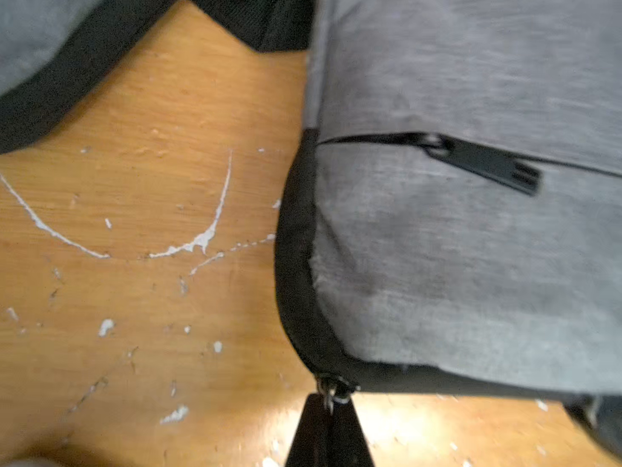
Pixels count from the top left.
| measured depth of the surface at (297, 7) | 6 inches |
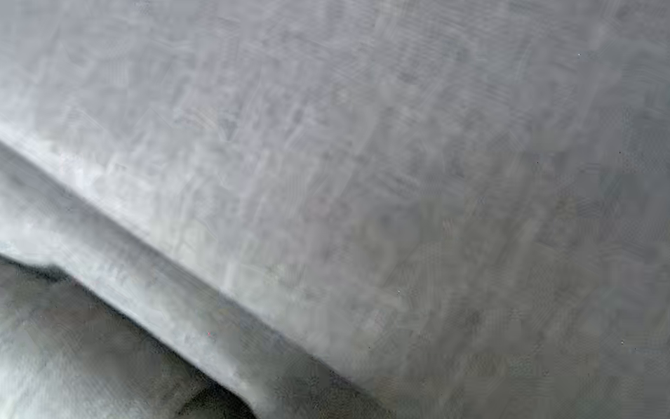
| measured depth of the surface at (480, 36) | 3 inches |
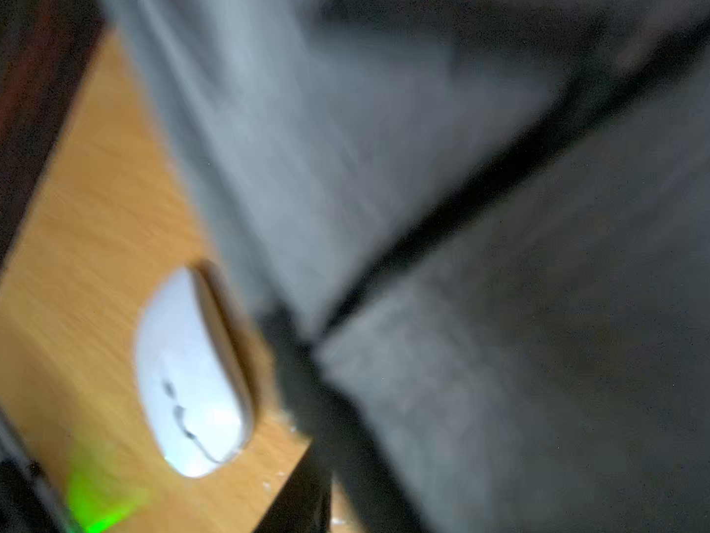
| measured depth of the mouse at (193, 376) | 7 inches |
